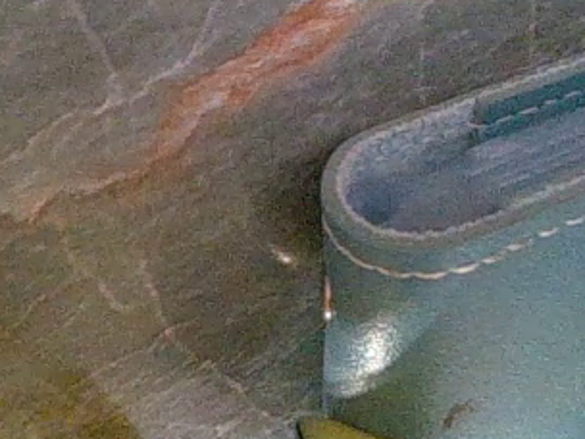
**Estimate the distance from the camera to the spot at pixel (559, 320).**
roughly 3.2 inches

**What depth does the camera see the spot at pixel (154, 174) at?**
roughly 2.7 inches

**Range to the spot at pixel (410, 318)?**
roughly 2.8 inches

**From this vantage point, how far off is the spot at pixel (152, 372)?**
roughly 3.3 inches

